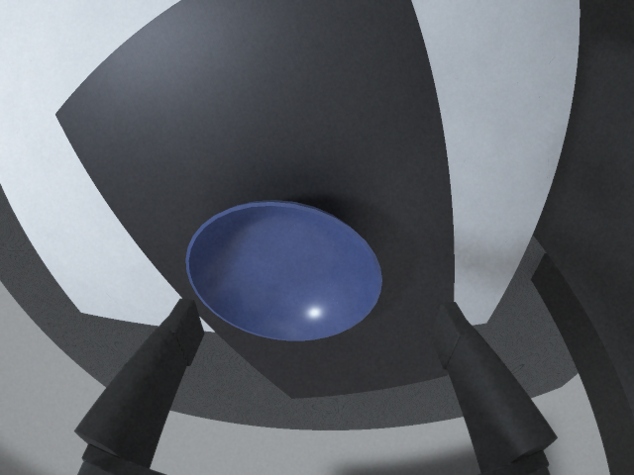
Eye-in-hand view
Operator: Can you see whether the spot at pixel <521, 71> or the bowl seen at <283, 270> is farther from the camera?
Robot: the bowl seen at <283, 270>
Operator: In terms of distance from the camera, does the spot at pixel <565, 190> exceed the spot at pixel <212, 105>?
Robot: yes
Operator: Depth to the spot at pixel <505, 214>, please.
Robot: approx. 229 mm
Operator: Need to know the nearer one: the spot at pixel <291, 175> or the spot at pixel <139, 319>.
Robot: the spot at pixel <291, 175>
